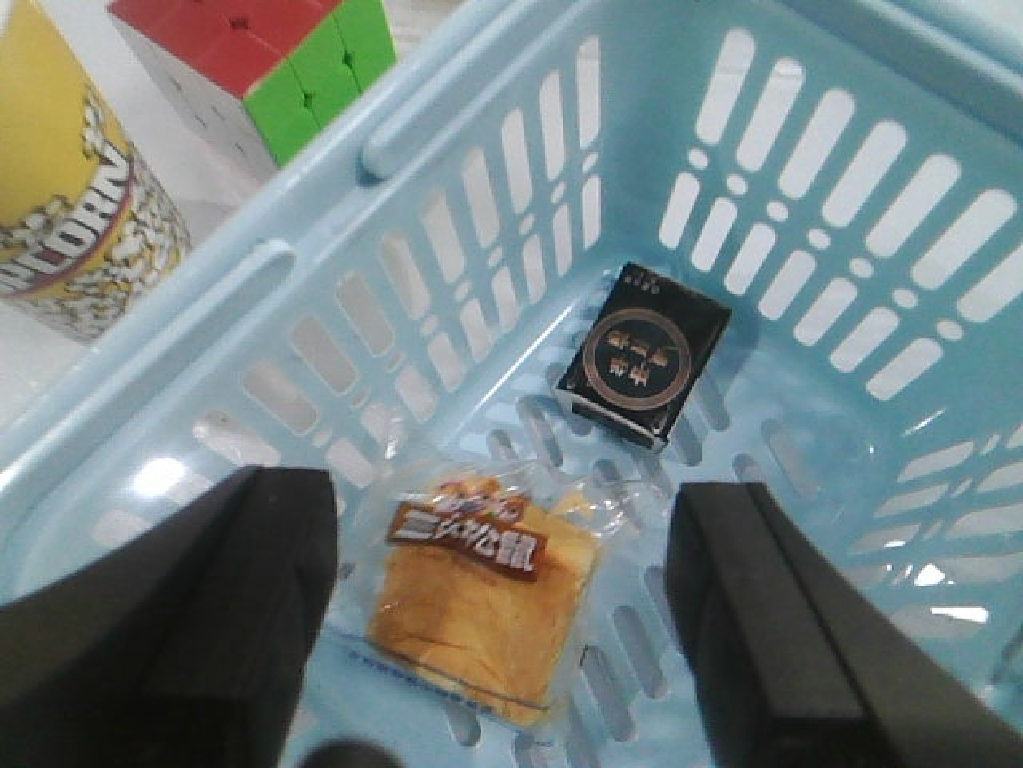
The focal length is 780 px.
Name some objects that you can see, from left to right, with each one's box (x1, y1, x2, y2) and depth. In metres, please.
1. light blue plastic basket: [0, 0, 1023, 768]; 0.272 m
2. yellow cylindrical container: [0, 0, 189, 342]; 0.329 m
3. red and green block: [109, 0, 395, 178]; 0.345 m
4. clear plastic snack packet: [328, 459, 663, 734]; 0.304 m
5. small black box: [555, 262, 730, 450]; 0.355 m

